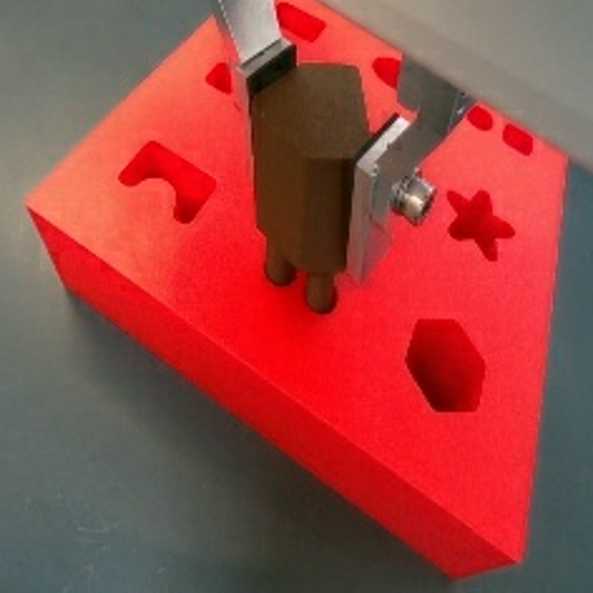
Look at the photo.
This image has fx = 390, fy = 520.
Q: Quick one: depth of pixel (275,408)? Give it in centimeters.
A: 16 centimeters.
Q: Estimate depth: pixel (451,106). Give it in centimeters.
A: 9 centimeters.
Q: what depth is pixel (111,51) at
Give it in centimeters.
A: 30 centimeters.
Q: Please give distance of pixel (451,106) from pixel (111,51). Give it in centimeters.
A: 30 centimeters.
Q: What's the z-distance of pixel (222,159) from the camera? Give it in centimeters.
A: 20 centimeters.
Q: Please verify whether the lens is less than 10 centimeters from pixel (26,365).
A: No.
